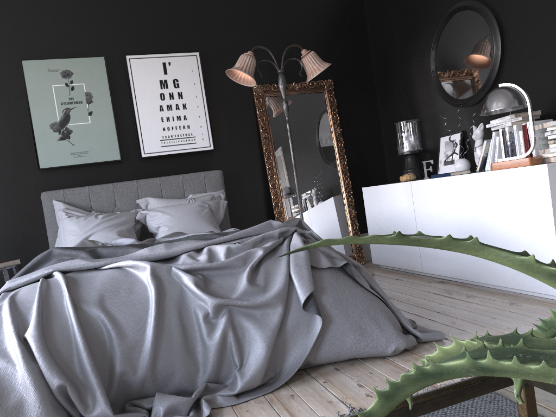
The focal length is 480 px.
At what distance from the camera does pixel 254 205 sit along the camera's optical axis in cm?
542

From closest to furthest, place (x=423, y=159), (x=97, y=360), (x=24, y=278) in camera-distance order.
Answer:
(x=97, y=360)
(x=24, y=278)
(x=423, y=159)

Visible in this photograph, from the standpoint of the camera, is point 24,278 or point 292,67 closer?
point 24,278

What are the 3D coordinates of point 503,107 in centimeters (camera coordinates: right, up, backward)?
(151, 74, -321)

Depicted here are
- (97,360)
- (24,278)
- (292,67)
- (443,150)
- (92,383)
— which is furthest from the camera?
(292,67)

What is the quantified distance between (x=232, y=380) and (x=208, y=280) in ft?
1.71

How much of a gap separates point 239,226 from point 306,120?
144cm

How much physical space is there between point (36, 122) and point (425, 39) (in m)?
3.95

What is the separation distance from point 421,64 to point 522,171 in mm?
2248

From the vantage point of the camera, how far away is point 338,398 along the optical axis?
2160 millimetres

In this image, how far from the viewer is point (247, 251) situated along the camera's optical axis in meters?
2.64

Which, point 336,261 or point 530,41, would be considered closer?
point 336,261

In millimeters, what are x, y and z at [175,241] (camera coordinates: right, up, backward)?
(-633, -143, -2963)

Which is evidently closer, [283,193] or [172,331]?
[172,331]

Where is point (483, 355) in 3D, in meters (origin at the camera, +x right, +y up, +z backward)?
(0.09, -0.06, -0.21)

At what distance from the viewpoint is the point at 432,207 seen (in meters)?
4.12

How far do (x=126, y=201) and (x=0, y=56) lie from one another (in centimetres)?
182

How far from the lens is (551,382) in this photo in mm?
189

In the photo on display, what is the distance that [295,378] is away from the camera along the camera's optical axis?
2.46 metres

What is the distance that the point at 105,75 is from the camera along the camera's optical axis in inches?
192

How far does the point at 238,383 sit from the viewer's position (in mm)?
2295

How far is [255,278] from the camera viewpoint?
8.43 ft

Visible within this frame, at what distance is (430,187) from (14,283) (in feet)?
10.4
